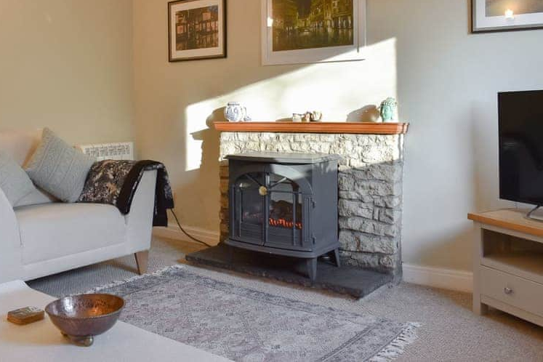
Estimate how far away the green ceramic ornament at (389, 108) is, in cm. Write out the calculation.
Edge pixels: (388, 97), (388, 122)
Actual span ~ 15.2 cm
Span in the image = 122 - 97 = 25 px
Focal length ~ 550 px
Distance = focal length * actual span / span in the image = 550 * 15.2 / 25 = 334.4 cm
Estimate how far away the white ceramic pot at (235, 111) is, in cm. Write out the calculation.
Edge pixels: (224, 111), (246, 111)
Actual span ~ 16.2 cm
Span in the image = 246 - 224 = 22 px
Distance = focal length * actual span / span in the image = 550 * 16.2 / 22 = 405.0 cm
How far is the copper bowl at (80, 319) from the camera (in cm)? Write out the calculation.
Edge pixels: (44, 308), (123, 308)
Actual span ~ 22.8 cm
Span in the image = 123 - 44 = 79 px
Distance = focal length * actual span / span in the image = 550 * 22.8 / 79 = 158.7 cm
